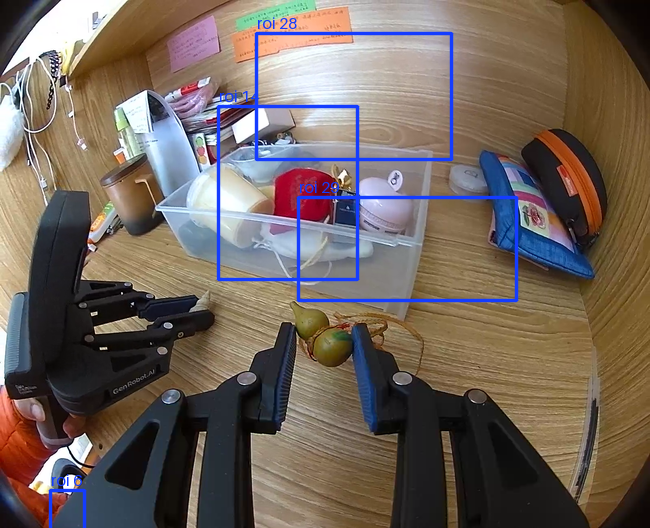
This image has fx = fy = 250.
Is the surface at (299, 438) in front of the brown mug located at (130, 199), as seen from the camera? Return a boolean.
True
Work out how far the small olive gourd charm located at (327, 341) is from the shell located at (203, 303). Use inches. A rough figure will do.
6 inches
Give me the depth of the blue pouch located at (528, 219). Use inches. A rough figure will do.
6 inches
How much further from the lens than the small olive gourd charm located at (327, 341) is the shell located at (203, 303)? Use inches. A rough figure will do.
4 inches
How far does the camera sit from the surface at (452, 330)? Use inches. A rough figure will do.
7 inches
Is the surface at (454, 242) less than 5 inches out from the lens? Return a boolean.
False
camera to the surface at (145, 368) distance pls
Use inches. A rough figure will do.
4 inches
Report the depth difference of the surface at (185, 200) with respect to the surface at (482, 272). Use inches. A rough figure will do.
2 inches
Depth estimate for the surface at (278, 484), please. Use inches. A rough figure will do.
4 inches
